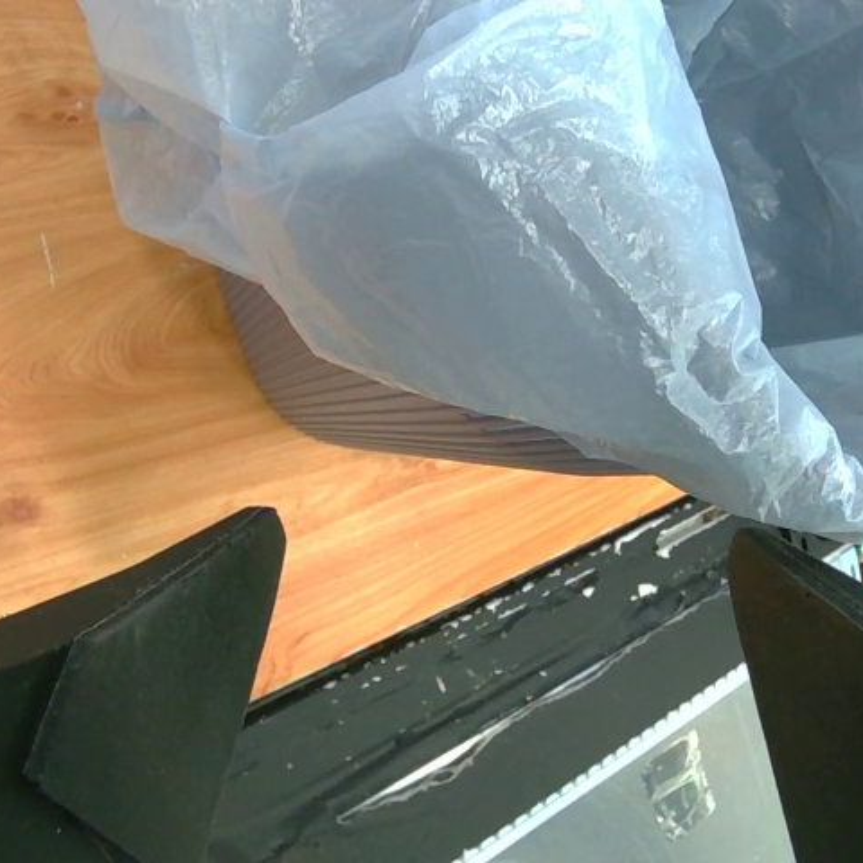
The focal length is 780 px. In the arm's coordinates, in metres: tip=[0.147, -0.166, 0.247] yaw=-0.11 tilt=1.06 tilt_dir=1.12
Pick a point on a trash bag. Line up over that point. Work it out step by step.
Trash bag: pixel (818, 247)
Spot straight below the gripper: (238, 519)
Offset right in the picture ≈ 0.179 m
Offset up in the picture ≈ 0.111 m
Picture right, in the arm's axes = (cos(yaw), sin(yaw)) = (cos(-0.11), sin(-0.11)) = (0.994, -0.110)
Picture up, in the arm's axes = (-sin(yaw), cos(yaw)) = (0.110, 0.994)
Move = offset right × picture right + offset up × picture up = 0.179 × (0.994, -0.110) + 0.111 × (0.110, 0.994) = (0.190, 0.091) m
Target = tip + move = (0.147, -0.166) + (0.190, 0.091) = (0.337, -0.075) m
Distance to move = √(0.190² + 0.091²) = 0.211 m
Lined up already (within 0.02 m)? 0.211 ≥ 0.02, so no
